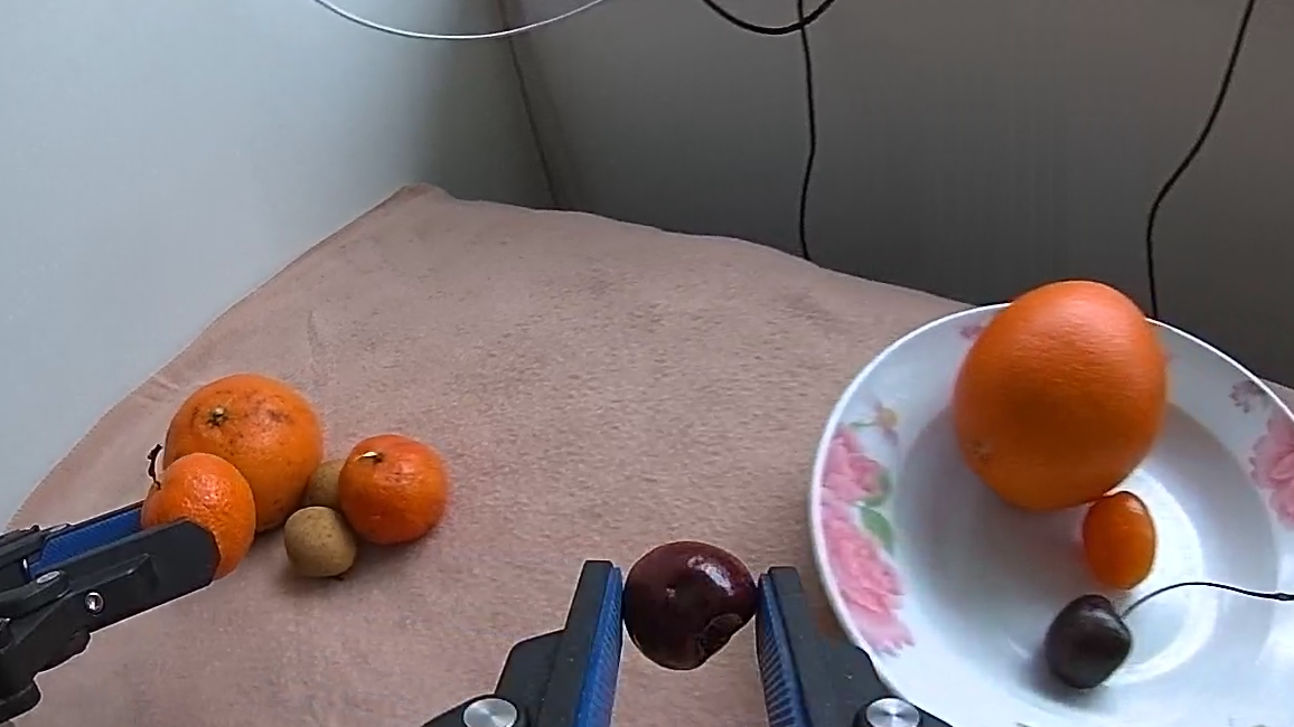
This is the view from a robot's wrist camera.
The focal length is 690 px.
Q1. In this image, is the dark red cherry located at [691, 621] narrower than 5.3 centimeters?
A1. Yes

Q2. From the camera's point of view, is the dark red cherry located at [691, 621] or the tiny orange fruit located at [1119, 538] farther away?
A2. tiny orange fruit

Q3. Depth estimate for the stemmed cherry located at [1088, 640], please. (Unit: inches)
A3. 5.9

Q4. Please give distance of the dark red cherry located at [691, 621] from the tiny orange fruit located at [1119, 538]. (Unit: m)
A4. 0.134

